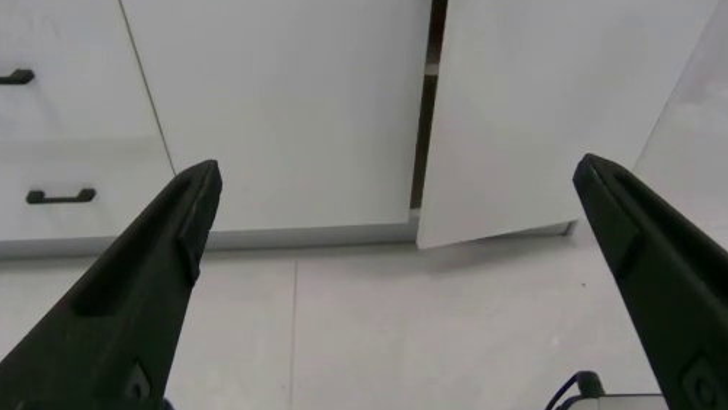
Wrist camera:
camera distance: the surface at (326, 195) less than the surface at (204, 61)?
no
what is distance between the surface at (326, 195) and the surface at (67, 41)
42.2 centimeters
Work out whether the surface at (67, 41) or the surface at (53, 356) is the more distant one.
the surface at (67, 41)
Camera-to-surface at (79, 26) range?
59.7 centimeters
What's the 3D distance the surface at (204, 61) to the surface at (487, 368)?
64.0 centimeters
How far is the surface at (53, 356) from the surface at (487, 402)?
77.1 centimeters
